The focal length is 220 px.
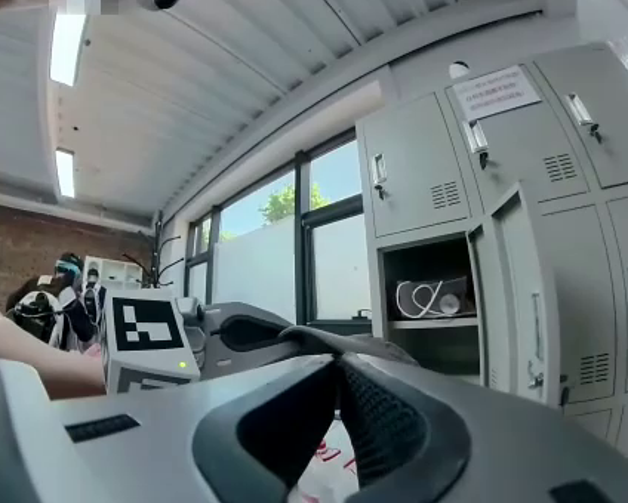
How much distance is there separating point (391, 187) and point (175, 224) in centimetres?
375.0

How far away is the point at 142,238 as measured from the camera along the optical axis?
12.224 ft

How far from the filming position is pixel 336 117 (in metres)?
1.58

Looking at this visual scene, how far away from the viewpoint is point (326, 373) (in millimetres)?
98

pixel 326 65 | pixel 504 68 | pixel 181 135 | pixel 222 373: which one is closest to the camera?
pixel 222 373

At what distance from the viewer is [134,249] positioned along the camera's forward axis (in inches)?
140.89

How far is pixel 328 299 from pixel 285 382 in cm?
156.8

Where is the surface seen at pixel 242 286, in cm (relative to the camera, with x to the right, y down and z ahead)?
(-76.7, 37.1, 234.8)

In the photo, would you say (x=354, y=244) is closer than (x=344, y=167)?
Yes

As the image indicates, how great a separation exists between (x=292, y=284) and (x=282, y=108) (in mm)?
1484

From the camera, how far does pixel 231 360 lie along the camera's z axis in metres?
0.20

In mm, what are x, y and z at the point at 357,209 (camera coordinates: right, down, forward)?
(300, -293, 1509)

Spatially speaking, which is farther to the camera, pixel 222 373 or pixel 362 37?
pixel 362 37

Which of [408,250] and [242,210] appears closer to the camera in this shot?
[408,250]

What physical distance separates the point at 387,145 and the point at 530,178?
16.14 inches

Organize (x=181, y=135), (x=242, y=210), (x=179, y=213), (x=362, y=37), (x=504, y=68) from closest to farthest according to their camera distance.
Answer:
(x=504, y=68)
(x=362, y=37)
(x=181, y=135)
(x=242, y=210)
(x=179, y=213)

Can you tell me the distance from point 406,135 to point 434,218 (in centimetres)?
27.8

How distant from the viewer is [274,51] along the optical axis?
129.5 centimetres

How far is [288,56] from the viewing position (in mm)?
1349

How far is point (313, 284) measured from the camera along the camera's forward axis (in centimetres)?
170.3

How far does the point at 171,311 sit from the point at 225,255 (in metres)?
2.67

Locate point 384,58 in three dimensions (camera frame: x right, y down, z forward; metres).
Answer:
(0.436, -1.283, 1.147)

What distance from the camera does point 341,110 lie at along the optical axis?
1508 mm
